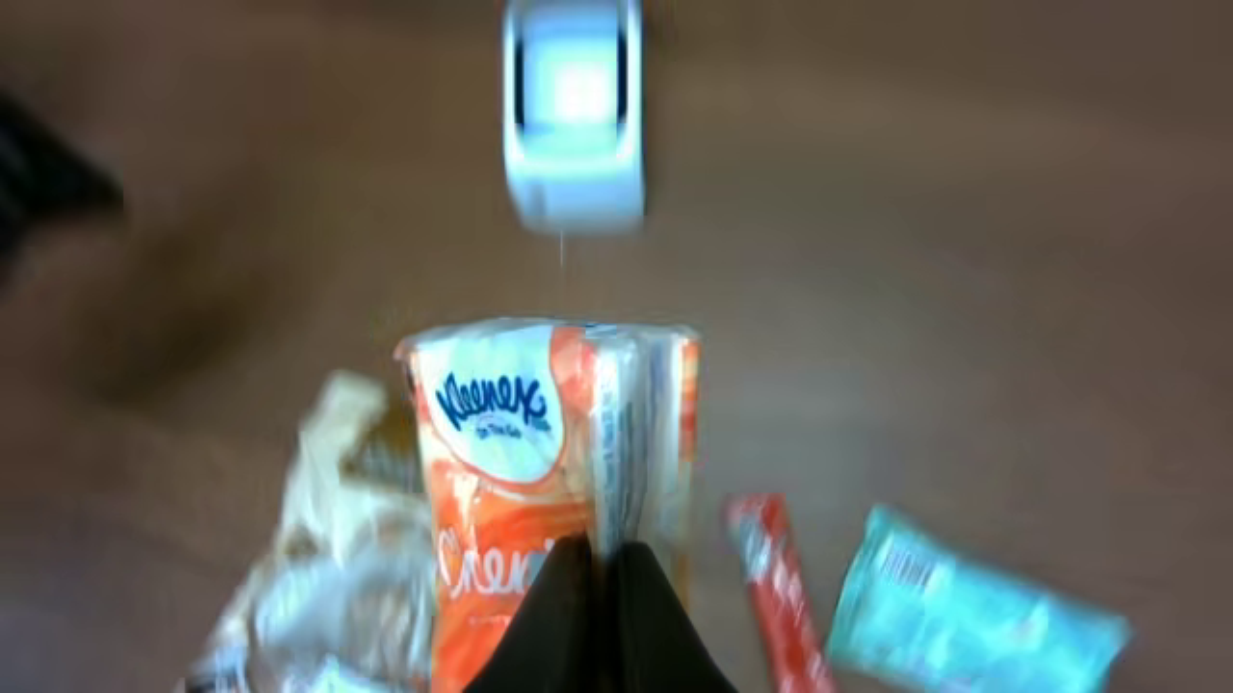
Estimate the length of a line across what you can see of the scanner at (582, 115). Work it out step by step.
Physical span: about 8.9 cm
Edge pixels: (504, 117), (645, 115)
Apparent span = sqrt((645 - 504)^2 + (117 - 115)^2) = 141 px
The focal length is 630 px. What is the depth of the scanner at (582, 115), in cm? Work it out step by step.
Distance = focal length * physical span / apparent span = 630 * 8.9 / 141 = 39.8 cm
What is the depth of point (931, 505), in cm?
35.8
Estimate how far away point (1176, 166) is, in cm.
39.3
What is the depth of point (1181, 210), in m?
0.38
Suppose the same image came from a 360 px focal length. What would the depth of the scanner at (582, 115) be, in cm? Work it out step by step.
Distance = focal length * physical span / apparent span = 360 * 8.9 / 141 = 22.7 cm
